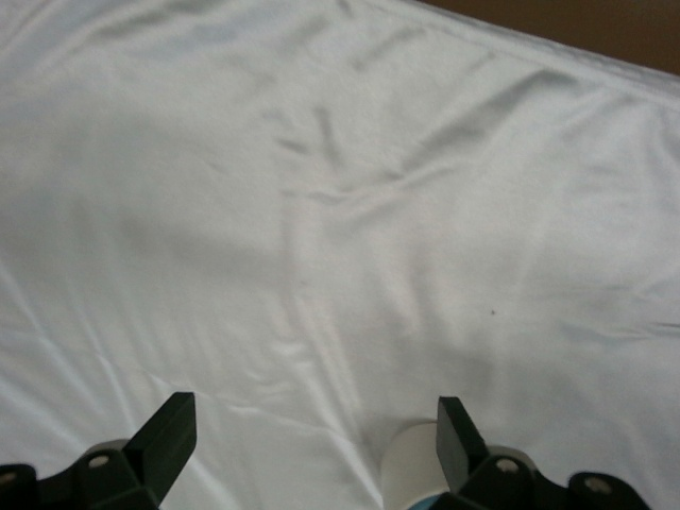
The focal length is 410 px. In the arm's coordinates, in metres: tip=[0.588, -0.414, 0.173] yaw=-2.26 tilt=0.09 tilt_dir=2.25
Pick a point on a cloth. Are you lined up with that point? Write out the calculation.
Cloth: at (322, 217)
Spot straight below the gripper: (334, 298)
Offset right in the image: about -0.008 m
Offset up in the image: about 0.066 m
Image right, in the arm's axes = (cos(yaw), sin(yaw)) = (cos(-2.26), sin(-2.26)) = (-0.636, -0.772)
Image up, in the arm's axes = (-sin(yaw), cos(yaw)) = (0.772, -0.636)
Move = offset right * image right + offset up * image up = -0.008 * (-0.636, -0.772) + 0.066 * (0.772, -0.636) = (0.056, -0.036) m
Goal = tip + move = (0.588, -0.414) + (0.056, -0.036) = (0.644, -0.450) m
Length of the move = sqrt(0.056^2 + (-0.036)^2) = 0.067 m
Lined up (within 0.02 m)? 0.067 >= 0.02, so no
